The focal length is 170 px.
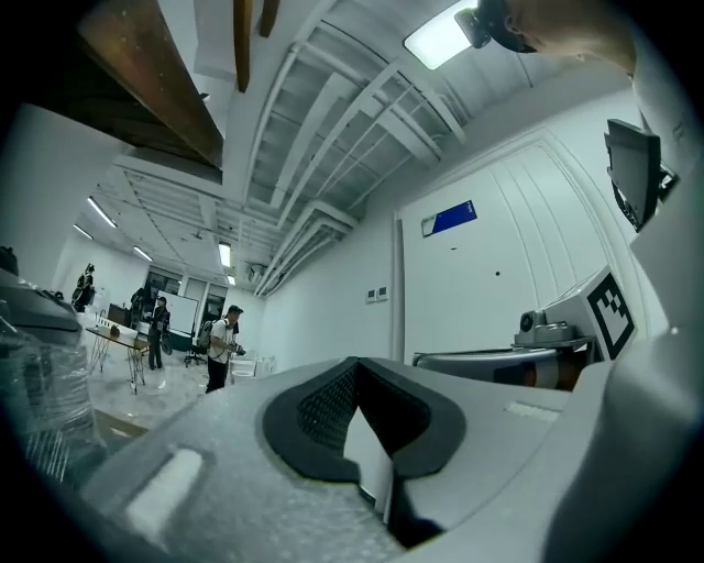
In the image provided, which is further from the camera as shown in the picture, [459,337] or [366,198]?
[366,198]

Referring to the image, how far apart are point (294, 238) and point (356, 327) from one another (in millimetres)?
1220

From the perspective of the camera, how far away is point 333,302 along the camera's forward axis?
1.466m

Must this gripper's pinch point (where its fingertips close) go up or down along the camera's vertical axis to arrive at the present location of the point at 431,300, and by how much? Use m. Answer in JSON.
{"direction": "down", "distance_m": 0.043}

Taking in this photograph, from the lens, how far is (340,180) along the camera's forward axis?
1.371 meters

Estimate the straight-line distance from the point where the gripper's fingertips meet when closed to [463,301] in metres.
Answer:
0.623

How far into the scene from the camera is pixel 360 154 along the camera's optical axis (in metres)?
1.062

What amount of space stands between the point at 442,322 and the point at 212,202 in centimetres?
239.7

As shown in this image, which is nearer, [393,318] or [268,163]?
[393,318]

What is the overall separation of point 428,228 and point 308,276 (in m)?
1.727

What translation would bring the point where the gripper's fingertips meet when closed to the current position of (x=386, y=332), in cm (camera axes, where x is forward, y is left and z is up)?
(79.2, -17.4, -25.4)

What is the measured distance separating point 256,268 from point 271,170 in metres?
2.530

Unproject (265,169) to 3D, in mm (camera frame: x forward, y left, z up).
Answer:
(1247, 819, 1005)

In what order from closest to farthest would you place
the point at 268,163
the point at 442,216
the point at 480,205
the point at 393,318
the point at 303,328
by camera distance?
the point at 480,205
the point at 442,216
the point at 393,318
the point at 268,163
the point at 303,328

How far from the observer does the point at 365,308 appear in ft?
3.615

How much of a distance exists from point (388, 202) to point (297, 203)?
40.33 inches

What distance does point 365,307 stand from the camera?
3.620ft

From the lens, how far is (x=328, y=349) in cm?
134.0

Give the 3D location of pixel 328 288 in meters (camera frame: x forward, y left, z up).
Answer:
(1.615, 0.261, -0.098)

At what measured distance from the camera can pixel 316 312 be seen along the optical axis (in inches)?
66.94

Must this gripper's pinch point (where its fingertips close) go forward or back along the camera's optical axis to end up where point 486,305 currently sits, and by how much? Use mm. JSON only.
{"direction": "forward", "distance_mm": 392}

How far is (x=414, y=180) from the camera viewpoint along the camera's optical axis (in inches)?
40.25

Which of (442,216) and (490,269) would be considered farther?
(442,216)

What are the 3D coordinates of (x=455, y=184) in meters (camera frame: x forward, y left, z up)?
(0.705, -0.523, 0.490)

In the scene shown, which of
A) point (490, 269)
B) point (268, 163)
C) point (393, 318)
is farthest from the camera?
point (268, 163)

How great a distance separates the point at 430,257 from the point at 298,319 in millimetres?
1840

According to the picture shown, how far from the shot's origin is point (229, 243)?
2085 mm
